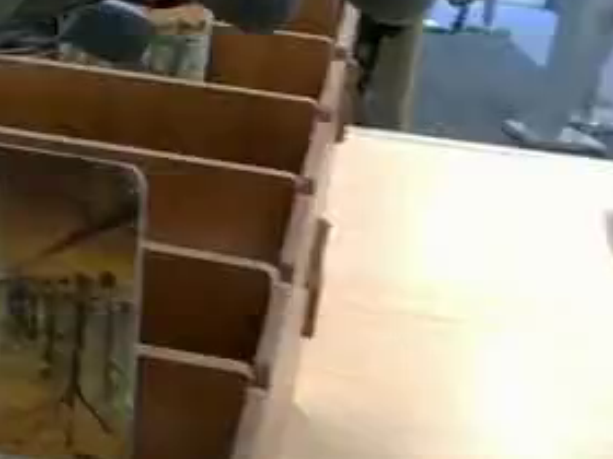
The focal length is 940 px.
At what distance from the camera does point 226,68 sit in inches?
9.05

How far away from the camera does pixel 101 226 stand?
0.149 meters

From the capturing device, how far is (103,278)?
0.152 m

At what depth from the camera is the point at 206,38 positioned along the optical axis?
8.91 inches

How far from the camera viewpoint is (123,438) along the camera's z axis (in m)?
0.163

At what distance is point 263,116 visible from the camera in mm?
211
